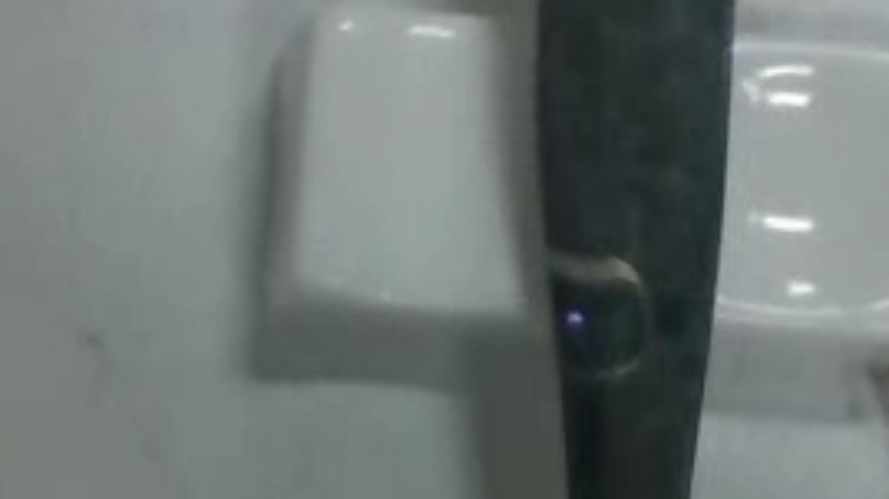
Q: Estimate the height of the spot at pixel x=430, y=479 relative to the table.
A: 0.0 cm
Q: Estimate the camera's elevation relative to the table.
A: 21.5 cm
